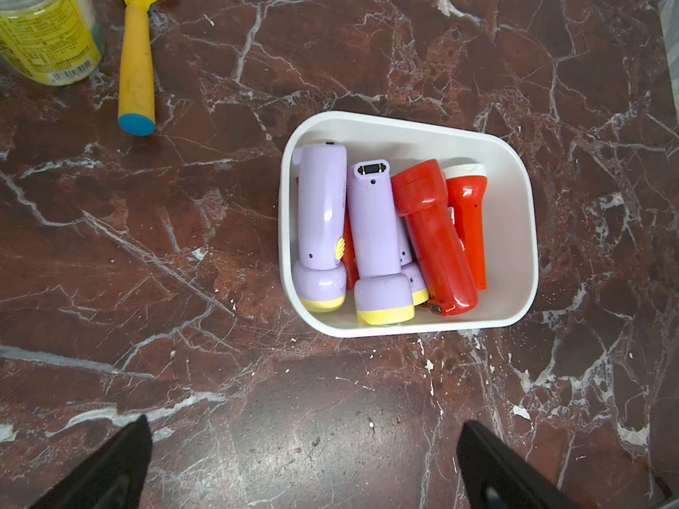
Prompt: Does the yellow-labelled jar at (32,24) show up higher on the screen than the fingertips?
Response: yes

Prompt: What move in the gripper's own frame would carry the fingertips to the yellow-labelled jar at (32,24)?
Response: left: 16.9 centimetres, up: 12.0 centimetres, forward: 17.6 centimetres

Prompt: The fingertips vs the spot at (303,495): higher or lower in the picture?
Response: higher

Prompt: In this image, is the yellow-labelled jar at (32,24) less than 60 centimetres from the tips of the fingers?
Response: yes

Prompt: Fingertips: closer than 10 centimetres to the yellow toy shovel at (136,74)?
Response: no

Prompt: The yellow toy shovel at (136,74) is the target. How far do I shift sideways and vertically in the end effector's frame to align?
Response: left: 12.8 centimetres, up: 9.5 centimetres

